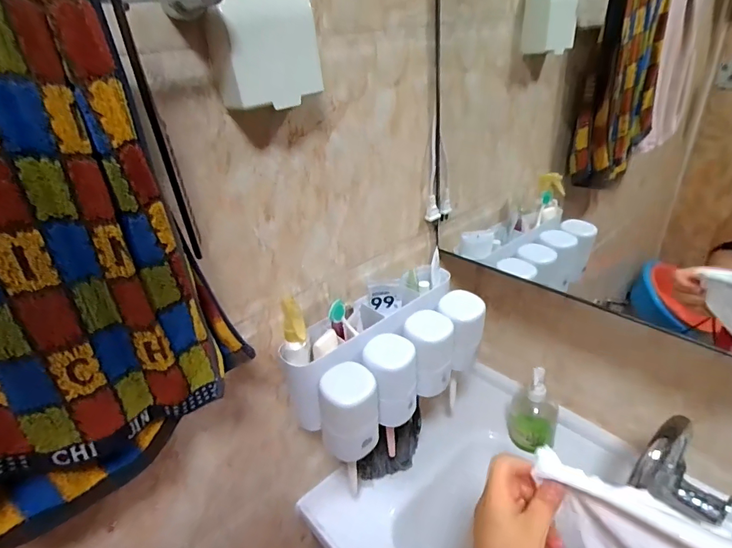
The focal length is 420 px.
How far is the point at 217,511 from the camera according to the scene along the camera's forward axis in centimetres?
58.4

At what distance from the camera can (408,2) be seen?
50.8 centimetres

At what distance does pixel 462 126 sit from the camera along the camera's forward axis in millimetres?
650

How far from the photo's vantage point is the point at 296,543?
71.7 cm

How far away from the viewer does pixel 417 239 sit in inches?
26.57

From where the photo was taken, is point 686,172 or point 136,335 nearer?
point 136,335

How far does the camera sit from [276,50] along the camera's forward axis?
38.9cm

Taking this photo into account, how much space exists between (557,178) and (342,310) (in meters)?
0.53

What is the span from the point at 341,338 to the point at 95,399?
286mm

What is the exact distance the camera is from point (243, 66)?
0.37 meters

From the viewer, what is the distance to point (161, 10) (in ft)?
1.13

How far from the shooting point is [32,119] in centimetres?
26.5

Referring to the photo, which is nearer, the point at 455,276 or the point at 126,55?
the point at 126,55

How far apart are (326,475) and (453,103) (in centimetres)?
63.4

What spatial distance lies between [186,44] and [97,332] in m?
0.26

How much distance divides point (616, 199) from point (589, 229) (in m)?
0.46

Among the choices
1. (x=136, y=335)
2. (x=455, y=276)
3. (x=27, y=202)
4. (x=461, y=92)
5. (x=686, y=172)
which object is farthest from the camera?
(x=686, y=172)

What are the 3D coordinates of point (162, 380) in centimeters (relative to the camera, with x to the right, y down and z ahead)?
(-18.9, 9.9, 39.4)

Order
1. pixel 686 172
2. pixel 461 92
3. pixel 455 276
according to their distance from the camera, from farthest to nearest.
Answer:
pixel 686 172, pixel 455 276, pixel 461 92

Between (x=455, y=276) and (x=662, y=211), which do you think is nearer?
(x=455, y=276)

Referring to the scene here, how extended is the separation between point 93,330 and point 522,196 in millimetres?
744

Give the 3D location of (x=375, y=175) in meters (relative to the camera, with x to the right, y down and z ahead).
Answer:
(0.012, -0.134, 0.575)

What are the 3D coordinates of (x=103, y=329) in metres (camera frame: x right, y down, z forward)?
(-0.218, 0.046, 0.350)
